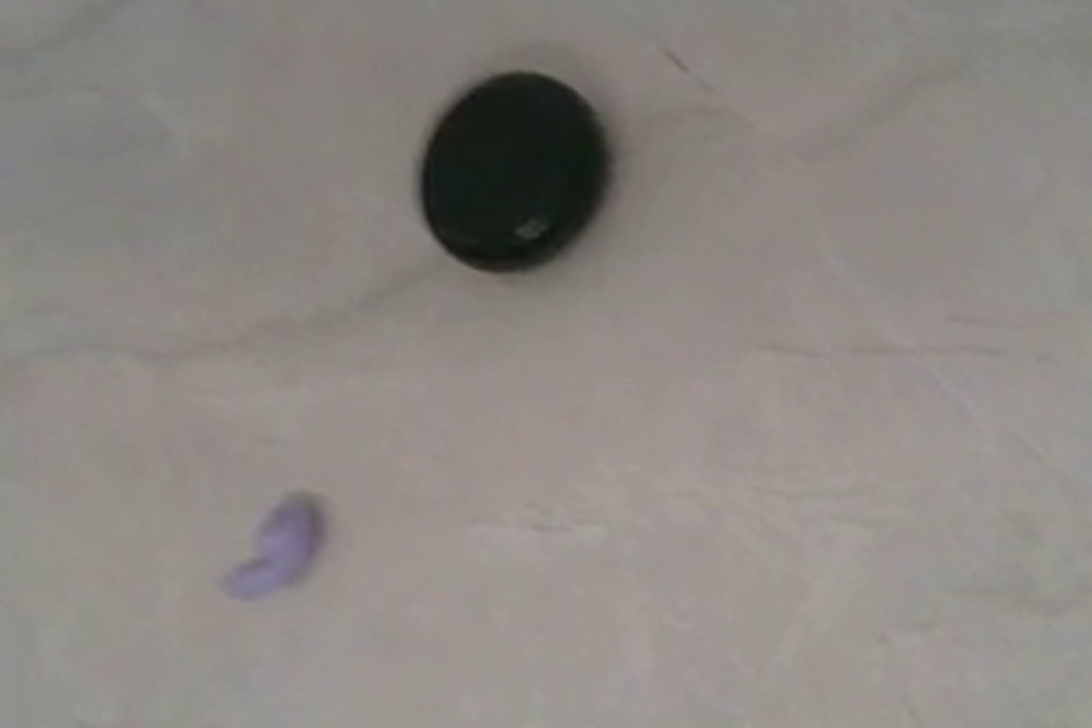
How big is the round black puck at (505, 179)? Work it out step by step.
Actual span ≈ 4.7 cm
Edge pixels: (442, 243), (583, 102)
Span in pixels = √((583 - 442)² + (243 - 102)²) = 199 px
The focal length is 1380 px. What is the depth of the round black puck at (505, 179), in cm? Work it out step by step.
Distance = focal length · actual span / span in pixels = 1380 · 4.7 / 199 = 32.6 cm
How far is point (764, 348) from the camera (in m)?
0.305
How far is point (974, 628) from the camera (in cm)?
27.2
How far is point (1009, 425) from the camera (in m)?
0.277
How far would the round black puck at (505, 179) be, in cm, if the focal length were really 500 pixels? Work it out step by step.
Distance = focal length · actual span / span in pixels = 500 · 4.7 / 199 = 11.8 cm
